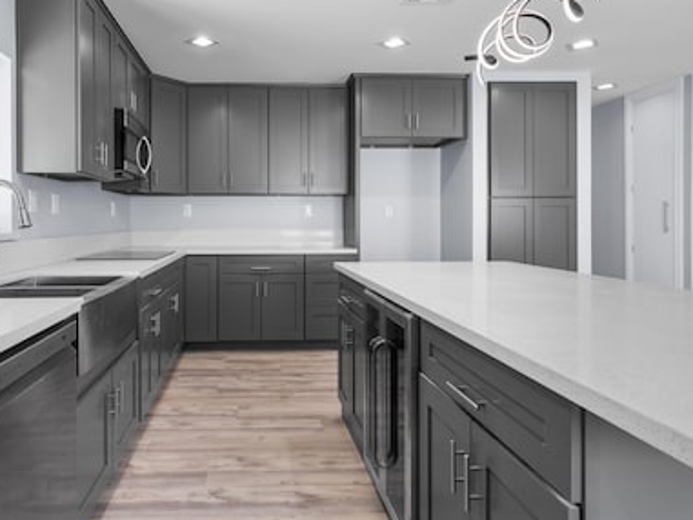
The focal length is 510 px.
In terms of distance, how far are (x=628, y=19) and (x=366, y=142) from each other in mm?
2182

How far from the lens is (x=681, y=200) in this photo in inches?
215

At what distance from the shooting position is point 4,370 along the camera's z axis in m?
1.04

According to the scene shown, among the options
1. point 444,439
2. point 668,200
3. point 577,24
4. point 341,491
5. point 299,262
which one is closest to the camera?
point 444,439

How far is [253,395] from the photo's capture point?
336cm

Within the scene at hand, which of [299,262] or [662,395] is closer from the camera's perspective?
[662,395]

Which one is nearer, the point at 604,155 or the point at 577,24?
the point at 577,24

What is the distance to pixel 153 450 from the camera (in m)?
2.49

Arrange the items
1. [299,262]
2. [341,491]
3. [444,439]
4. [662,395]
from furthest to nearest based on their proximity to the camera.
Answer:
[299,262]
[341,491]
[444,439]
[662,395]

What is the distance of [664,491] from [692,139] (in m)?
5.50

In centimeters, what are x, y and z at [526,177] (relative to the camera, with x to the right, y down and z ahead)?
(158, -77, 485)

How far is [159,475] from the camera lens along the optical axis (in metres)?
2.26

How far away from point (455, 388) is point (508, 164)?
3821mm

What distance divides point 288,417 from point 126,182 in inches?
87.2

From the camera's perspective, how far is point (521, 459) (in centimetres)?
108

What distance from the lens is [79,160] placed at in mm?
2341

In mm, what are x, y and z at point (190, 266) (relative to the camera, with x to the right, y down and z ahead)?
(-1395, 53, 4297)

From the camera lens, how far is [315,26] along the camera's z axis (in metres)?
3.30

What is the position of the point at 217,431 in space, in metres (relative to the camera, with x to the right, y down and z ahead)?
(-0.72, 0.93, 2.75)

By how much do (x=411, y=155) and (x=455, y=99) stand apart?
2.49ft

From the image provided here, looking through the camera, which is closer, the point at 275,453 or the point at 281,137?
the point at 275,453

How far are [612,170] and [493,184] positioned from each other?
7.22 ft

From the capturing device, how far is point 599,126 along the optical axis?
647 centimetres
